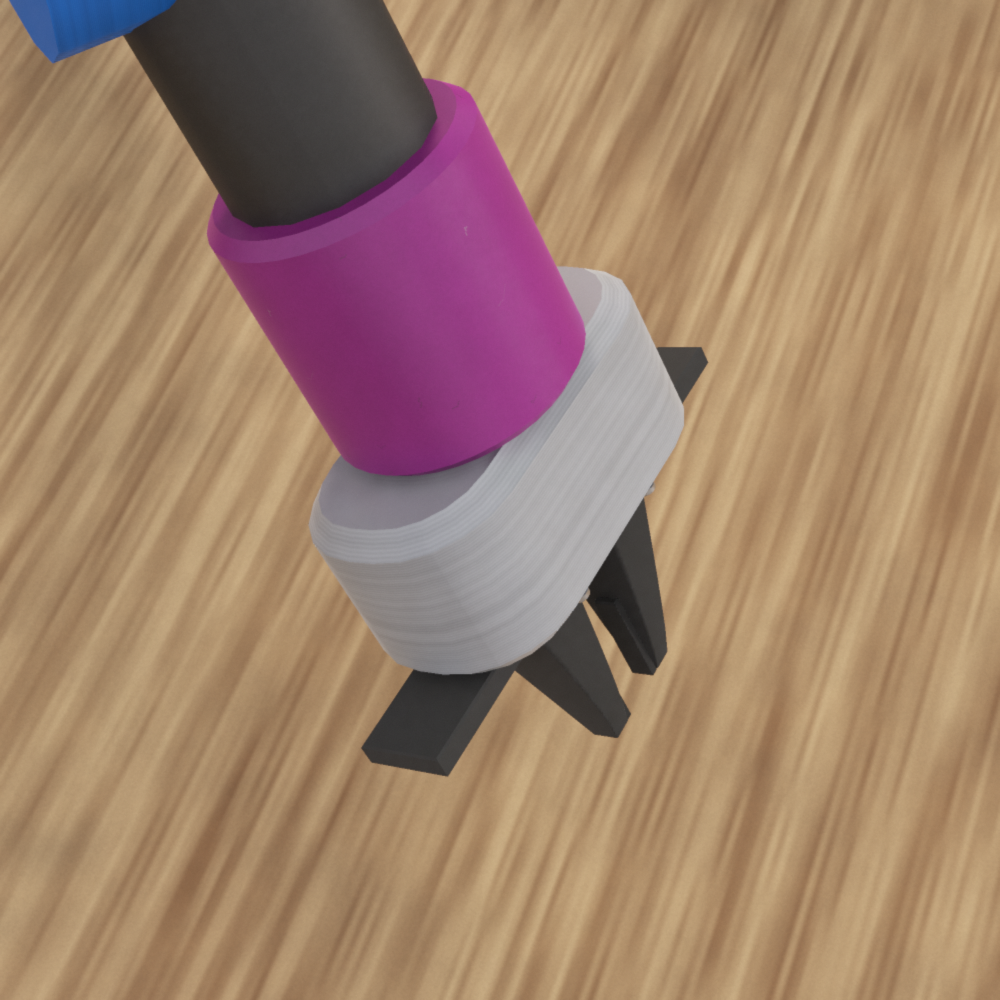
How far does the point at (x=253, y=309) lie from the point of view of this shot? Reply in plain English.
The camera sees the point at (x=253, y=309) at a depth of 0.368 meters.
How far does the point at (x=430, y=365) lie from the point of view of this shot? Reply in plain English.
The camera sees the point at (x=430, y=365) at a depth of 0.361 meters.
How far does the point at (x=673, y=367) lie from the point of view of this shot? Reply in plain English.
The camera sees the point at (x=673, y=367) at a depth of 0.453 meters.
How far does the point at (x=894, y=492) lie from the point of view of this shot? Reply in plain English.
The camera sees the point at (x=894, y=492) at a depth of 0.582 meters.
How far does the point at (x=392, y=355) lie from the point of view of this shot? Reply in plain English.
The camera sees the point at (x=392, y=355) at a depth of 0.359 meters.
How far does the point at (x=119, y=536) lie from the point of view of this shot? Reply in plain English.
The camera sees the point at (x=119, y=536) at a depth of 0.573 meters.
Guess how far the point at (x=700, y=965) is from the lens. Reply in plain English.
From the lens, the point at (x=700, y=965) is about 0.508 meters away.
